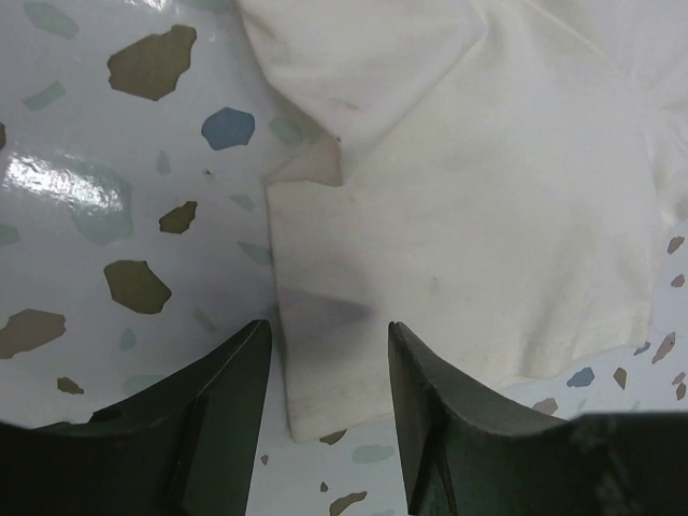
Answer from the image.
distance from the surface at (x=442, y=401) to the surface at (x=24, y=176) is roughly 12.2 cm
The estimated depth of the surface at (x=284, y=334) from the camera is 15.4 cm.
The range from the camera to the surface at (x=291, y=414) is 16.7 cm.
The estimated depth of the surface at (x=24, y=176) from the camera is 11.3 cm.
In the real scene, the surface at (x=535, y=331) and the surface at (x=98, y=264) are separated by 18.1 cm, point to point.
